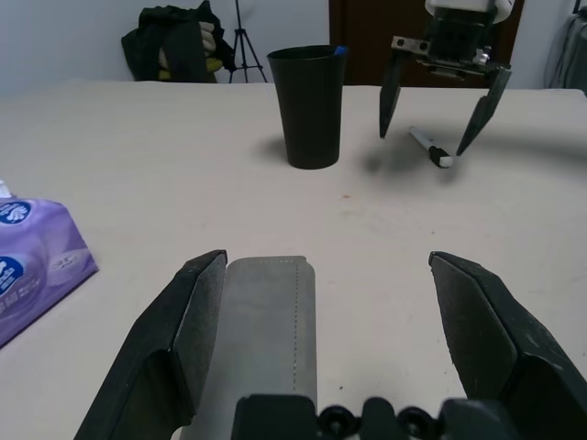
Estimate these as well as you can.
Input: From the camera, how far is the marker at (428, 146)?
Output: 40.6 cm
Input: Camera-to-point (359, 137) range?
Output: 46.1 cm
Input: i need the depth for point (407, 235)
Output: 28.1 cm
